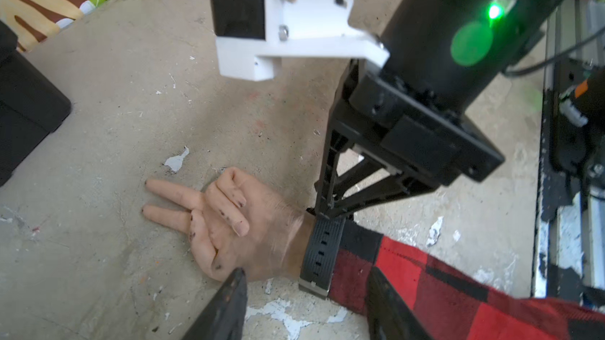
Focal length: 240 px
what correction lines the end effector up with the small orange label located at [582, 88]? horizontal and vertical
right by 34.3 cm; up by 0.9 cm

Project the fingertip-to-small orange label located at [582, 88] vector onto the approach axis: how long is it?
approximately 23.8 cm

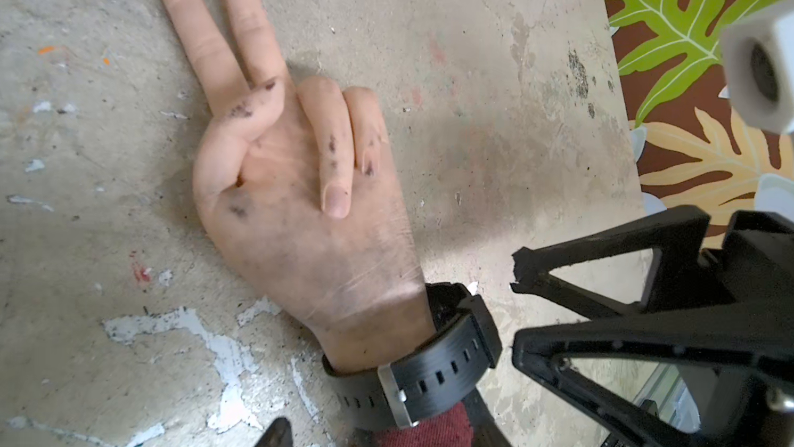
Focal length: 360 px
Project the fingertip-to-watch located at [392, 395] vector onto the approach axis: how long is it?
approximately 2.8 cm

